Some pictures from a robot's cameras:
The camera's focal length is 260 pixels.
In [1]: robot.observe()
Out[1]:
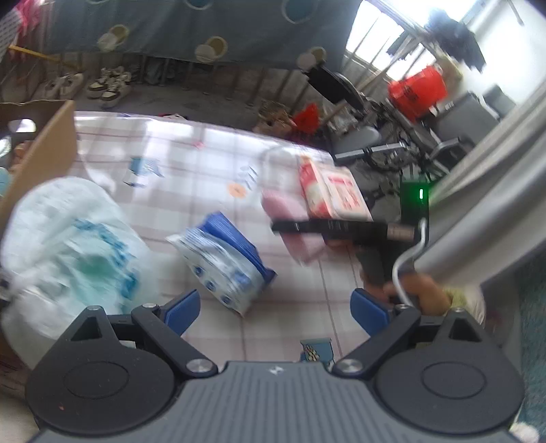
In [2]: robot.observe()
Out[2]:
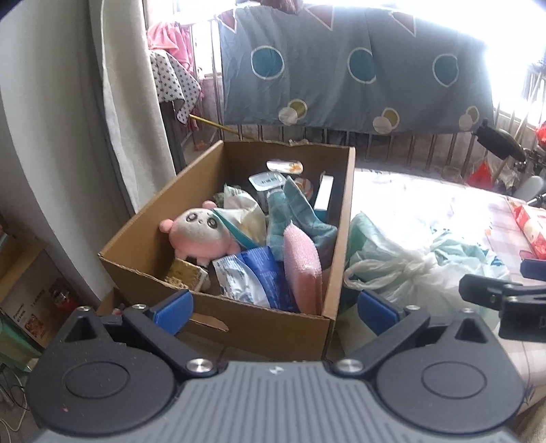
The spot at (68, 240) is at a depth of 21.4 inches.
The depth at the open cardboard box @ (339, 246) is 9.9 inches.
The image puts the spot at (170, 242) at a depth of 15.1 inches.
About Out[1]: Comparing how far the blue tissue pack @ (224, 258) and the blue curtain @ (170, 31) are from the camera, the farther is the blue curtain.
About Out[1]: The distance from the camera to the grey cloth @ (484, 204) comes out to 28.4 inches.
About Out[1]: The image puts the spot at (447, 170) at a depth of 41.9 inches.
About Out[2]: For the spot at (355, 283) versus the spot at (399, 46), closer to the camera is the spot at (355, 283).
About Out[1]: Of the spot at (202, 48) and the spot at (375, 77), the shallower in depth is the spot at (202, 48).
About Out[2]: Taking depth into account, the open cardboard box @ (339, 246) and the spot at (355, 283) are 1.7 inches apart.
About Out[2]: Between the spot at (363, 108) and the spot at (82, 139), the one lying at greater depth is the spot at (363, 108).
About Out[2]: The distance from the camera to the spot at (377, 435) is 1.4 inches.
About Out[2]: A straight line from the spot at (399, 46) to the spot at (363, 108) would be 18.5 inches long.
